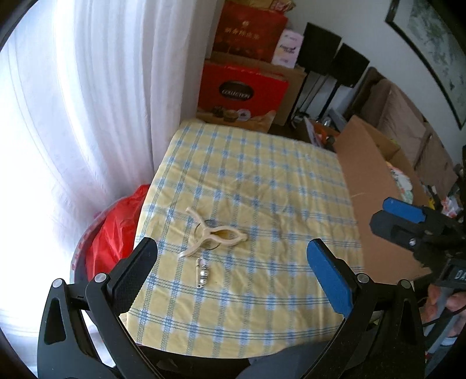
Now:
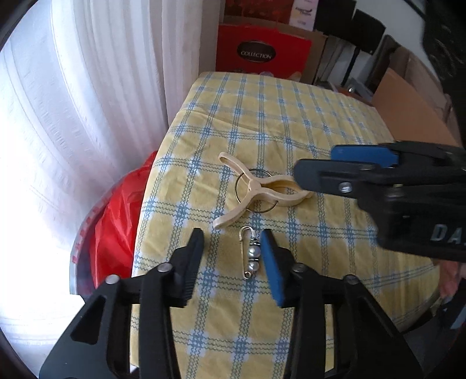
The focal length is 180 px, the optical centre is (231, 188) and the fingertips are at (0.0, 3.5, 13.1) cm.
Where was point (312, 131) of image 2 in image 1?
[260, 187]
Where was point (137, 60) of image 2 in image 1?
[129, 115]
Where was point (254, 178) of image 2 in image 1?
[207, 227]
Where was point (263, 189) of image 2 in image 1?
[211, 236]
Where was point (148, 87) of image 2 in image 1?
[138, 134]
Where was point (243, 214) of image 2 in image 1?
[198, 250]
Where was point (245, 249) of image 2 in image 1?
[199, 271]
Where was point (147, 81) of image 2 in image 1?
[137, 131]
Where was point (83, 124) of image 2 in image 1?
[86, 163]
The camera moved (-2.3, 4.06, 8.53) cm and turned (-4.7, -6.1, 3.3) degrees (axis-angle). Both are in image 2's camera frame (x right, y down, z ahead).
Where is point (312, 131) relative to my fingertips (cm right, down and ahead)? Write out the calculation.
Match in image 1: (260, 187)
Lens distortion: too large to triangulate
Depth ≈ 19.8 cm
Right of the camera ≈ 10.0 cm
Down from the camera ≈ -7.0 cm
Offset = (right, down, depth) - fingertips = (10.0, -7.0, 19.8) - (0.0, 3.5, 13.1) = (10.0, -10.5, 6.7) cm
Between the fingers? no
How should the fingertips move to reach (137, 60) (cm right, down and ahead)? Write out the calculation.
Match in image 1: (129, 115)
Lens distortion: too large to triangulate
Depth ≈ 18.0 cm
Right of the camera ≈ -13.3 cm
Down from the camera ≈ -17.9 cm
Offset = (right, down, depth) - fingertips = (-13.3, -17.9, 18.0) - (0.0, 3.5, 13.1) = (-13.3, -21.4, 4.9) cm
Between the fingers? no
